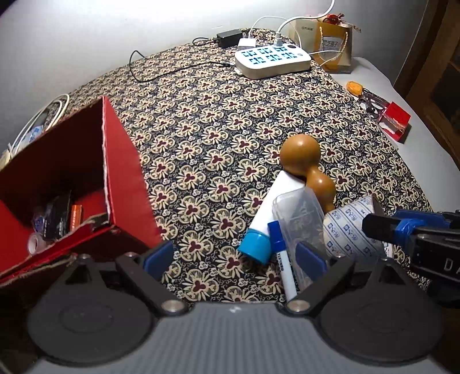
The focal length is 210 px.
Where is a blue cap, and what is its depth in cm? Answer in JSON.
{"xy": [256, 246], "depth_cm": 21.4}
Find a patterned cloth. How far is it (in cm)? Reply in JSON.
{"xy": [208, 130], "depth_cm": 32.6}
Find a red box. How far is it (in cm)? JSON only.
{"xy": [88, 156], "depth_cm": 27.5}
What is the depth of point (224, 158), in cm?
29.7
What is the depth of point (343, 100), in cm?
36.6
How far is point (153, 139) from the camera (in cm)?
32.4
